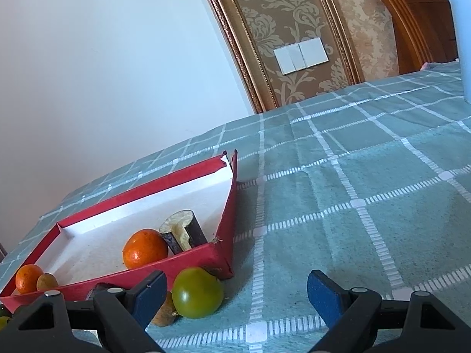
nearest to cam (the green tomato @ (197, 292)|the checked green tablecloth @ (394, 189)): the green tomato
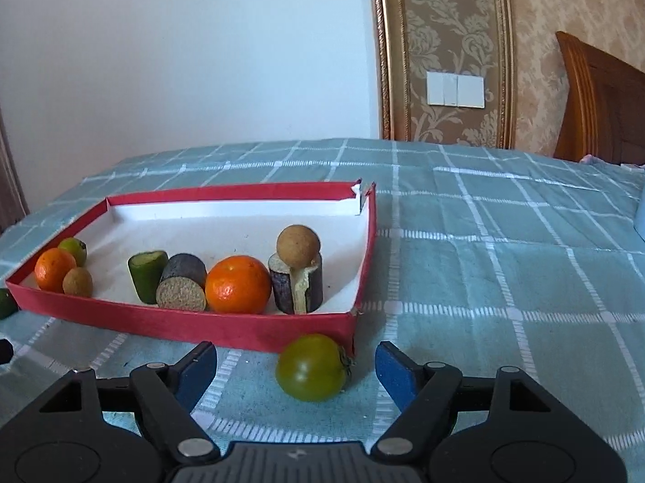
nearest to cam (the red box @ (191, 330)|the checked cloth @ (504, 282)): the red box
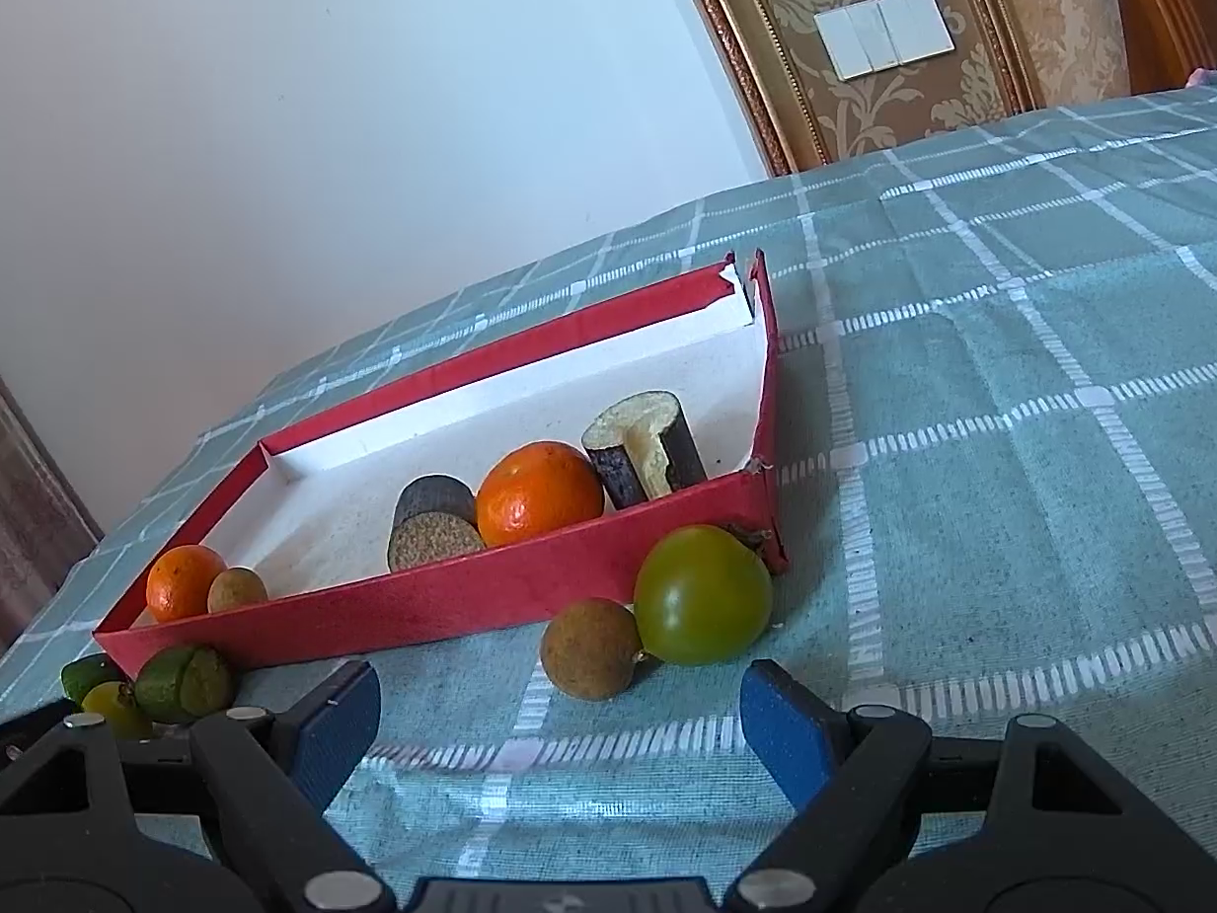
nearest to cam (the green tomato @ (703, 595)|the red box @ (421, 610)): the green tomato
